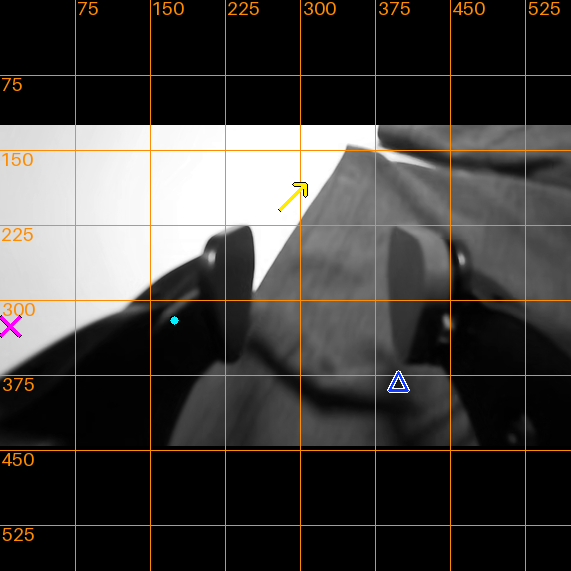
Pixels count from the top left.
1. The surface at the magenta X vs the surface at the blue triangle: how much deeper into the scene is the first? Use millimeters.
58
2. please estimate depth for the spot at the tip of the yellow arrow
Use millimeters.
220
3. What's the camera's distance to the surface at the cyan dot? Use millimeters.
79
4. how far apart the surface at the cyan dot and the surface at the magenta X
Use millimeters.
184
